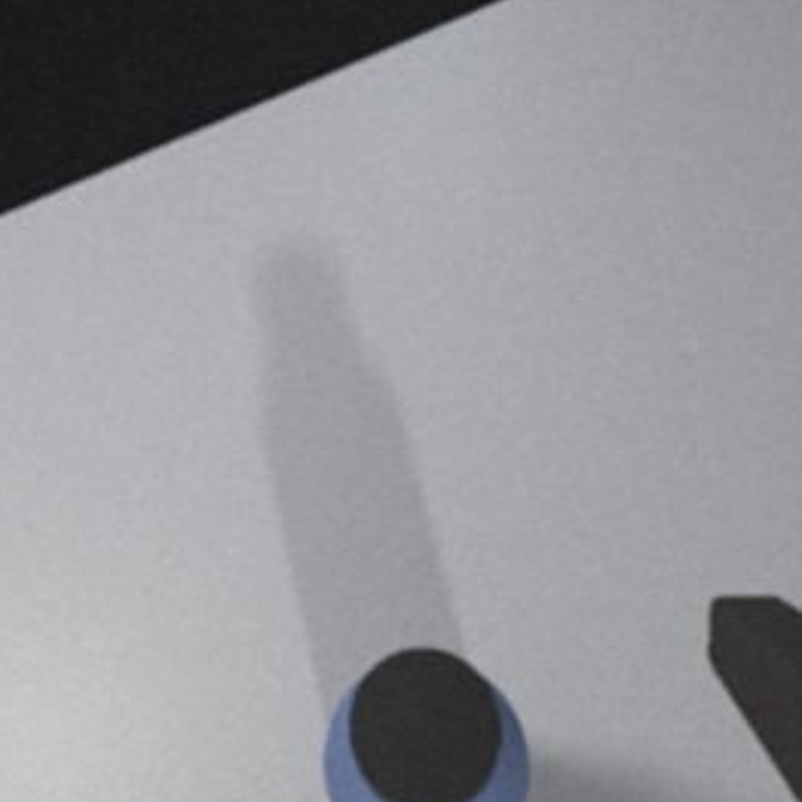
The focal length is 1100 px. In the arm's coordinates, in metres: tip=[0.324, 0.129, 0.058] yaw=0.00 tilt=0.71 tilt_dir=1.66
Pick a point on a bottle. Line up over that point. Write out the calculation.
Bottle: pixel (427, 763)
Where the gripper would land if it went straight down: (361, 782)
Error right in the image ≈ 0.013 m
Error up in the image ≈ 0.000 m
Image right, in the arm's axes = (cos(yaw), sin(yaw)) = (cos(0.00), sin(0.00)) = (1.000, 0.000)
Image up, in the arm's axes = (-sin(yaw), cos(yaw)) = (0.000, 1.000)
Move = error right * image right + error up * image up = 0.013 * (1.000, 0.000) + 0.000 * (0.000, 1.000) = (0.013, 0.000) m
Goal = tip + move = (0.324, 0.129) + (0.013, 0.000) = (0.337, 0.129) m
Distance to move = sqrt(0.013^2 + 0.000^2) = 0.013 m
Lined up before moving (within 0.02 m)? 0.013 < 0.02, so yes
